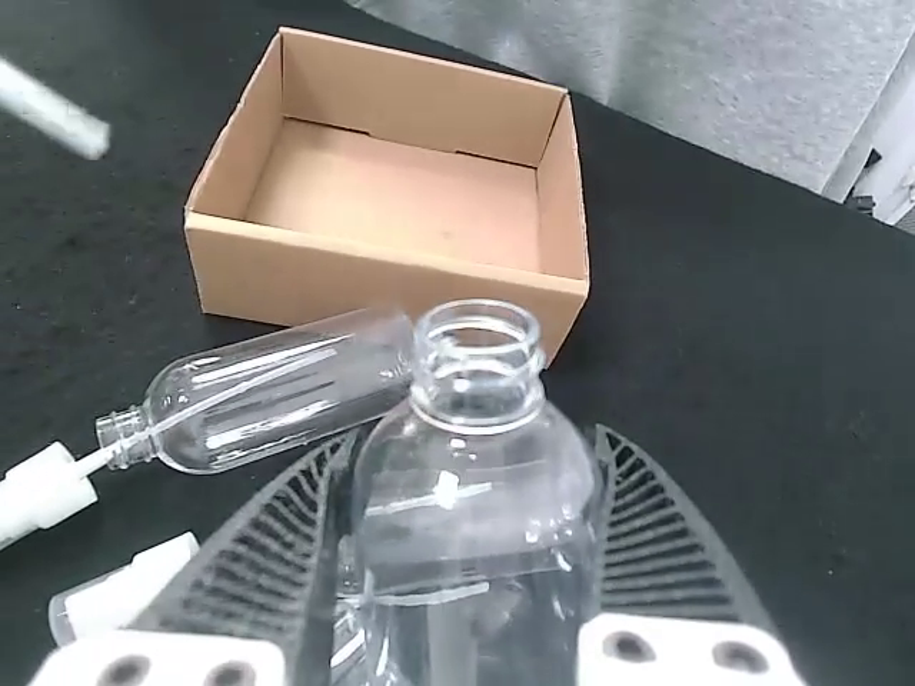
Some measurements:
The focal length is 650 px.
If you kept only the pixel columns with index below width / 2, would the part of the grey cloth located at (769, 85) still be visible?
no
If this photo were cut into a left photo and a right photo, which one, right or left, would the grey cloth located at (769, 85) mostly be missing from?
left
